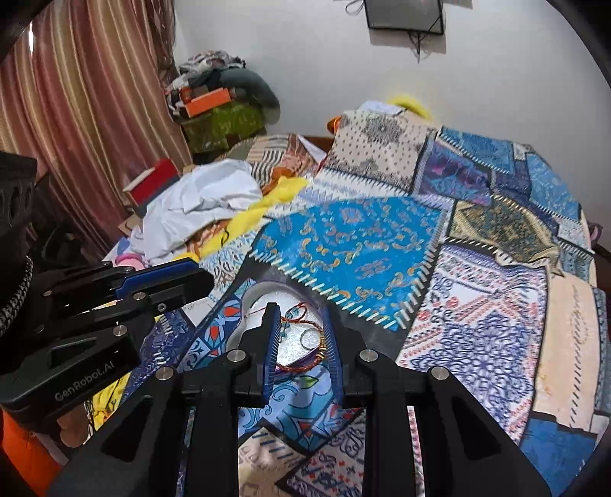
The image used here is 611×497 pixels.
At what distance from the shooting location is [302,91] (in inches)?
50.47

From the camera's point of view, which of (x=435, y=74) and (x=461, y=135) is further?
(x=435, y=74)

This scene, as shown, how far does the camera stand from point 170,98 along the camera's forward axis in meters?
1.228

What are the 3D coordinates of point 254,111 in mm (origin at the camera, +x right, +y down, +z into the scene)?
(-306, -991, 1423)

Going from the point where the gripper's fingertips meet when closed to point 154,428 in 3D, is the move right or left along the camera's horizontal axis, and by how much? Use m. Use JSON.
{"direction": "left", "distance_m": 0.041}

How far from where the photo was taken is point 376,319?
22.9 cm

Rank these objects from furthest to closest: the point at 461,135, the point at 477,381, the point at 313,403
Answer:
the point at 461,135 → the point at 313,403 → the point at 477,381

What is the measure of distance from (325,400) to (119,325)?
7.06 inches

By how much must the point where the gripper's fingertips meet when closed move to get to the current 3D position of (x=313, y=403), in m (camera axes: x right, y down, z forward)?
(0.013, 0.099, 0.053)

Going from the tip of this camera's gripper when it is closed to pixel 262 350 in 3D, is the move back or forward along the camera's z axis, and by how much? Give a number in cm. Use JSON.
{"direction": "back", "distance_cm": 4.4}

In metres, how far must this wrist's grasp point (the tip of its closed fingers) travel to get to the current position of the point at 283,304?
0.106

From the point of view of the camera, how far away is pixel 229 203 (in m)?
0.682

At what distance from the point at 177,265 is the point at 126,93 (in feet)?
5.887

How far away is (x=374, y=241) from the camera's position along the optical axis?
298 millimetres

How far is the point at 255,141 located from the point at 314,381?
106.3cm

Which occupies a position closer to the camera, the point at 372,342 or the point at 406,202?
the point at 372,342

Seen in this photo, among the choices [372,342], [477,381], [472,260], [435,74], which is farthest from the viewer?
[435,74]

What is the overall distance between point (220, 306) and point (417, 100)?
4.533 feet

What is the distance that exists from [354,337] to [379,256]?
0.201m

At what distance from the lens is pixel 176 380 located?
65 mm

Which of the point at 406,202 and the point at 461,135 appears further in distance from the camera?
the point at 461,135

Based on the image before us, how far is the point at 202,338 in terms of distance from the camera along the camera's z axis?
249mm

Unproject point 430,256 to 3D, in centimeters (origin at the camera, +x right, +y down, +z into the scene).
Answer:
(16.3, 0.4, 25.7)

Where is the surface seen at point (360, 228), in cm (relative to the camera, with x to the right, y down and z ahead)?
(8.4, -3.4, 30.8)

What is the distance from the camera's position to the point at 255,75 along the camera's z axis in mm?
1182

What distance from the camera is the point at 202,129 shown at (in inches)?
51.77

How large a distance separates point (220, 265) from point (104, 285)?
21.3 centimetres
